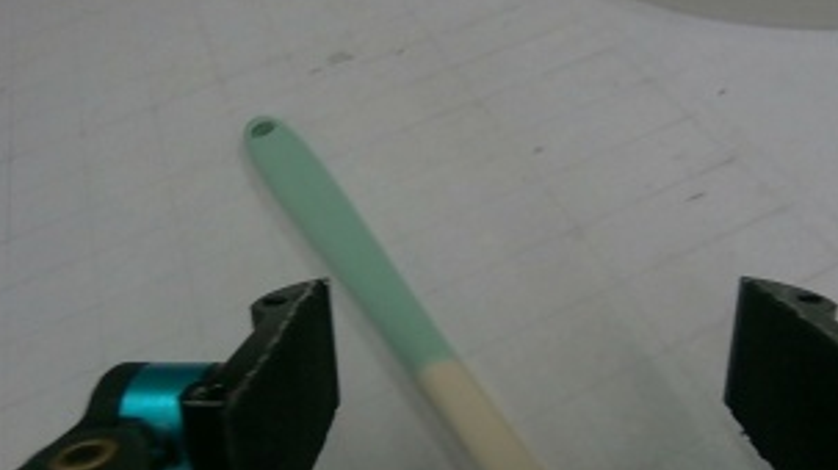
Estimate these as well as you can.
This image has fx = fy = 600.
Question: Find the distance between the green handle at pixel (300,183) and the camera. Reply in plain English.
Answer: Maybe 16.5 cm.

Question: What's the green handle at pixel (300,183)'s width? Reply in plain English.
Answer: 1.3 cm, roughly.

